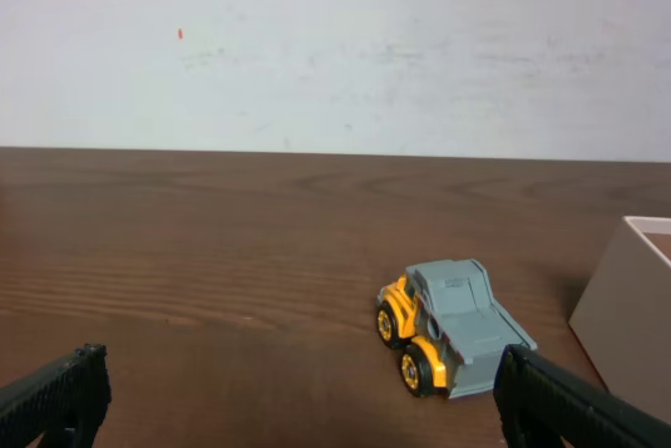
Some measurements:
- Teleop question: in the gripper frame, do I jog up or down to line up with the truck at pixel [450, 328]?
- down
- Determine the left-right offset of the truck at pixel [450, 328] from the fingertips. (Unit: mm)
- 93 millimetres right
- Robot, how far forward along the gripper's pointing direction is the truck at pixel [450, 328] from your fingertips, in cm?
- ~12.0 centimetres
